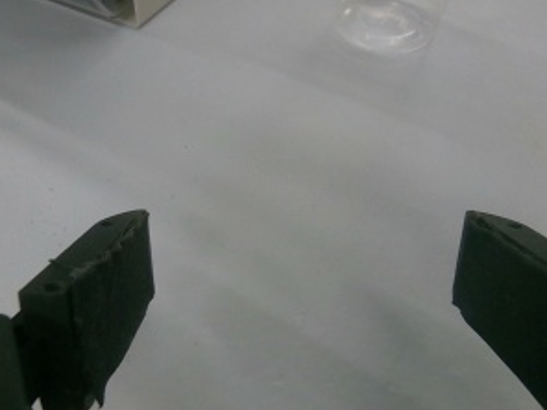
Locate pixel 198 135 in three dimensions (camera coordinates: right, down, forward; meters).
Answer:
(-0.030, -0.028, 0.162)

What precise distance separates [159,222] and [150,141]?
0.038 m

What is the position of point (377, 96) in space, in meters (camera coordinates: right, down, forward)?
(0.045, -0.047, 0.175)

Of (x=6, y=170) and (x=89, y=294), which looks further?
(x=6, y=170)

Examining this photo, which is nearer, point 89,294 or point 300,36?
point 89,294

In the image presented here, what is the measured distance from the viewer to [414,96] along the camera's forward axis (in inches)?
6.92

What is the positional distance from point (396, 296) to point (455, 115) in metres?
0.088

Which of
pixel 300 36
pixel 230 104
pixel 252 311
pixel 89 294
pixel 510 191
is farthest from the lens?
pixel 300 36

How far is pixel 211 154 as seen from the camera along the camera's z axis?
15.8 centimetres

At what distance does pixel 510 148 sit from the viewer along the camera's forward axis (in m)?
0.161

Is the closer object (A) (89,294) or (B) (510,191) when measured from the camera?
(A) (89,294)

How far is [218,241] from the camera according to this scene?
5.42 inches

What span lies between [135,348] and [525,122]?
0.173 m

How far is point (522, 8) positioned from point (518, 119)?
8.4 cm

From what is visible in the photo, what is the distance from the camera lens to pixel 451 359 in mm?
119

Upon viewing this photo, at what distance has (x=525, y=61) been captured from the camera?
189 millimetres

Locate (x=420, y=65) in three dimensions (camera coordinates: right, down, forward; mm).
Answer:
(68, -65, 187)

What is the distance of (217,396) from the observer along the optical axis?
0.368 ft

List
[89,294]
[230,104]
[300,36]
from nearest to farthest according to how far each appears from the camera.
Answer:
[89,294]
[230,104]
[300,36]

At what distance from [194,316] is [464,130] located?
5.07 inches

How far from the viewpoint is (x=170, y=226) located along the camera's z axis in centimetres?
14.1

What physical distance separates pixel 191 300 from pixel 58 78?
0.126 meters

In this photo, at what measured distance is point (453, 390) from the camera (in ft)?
0.375
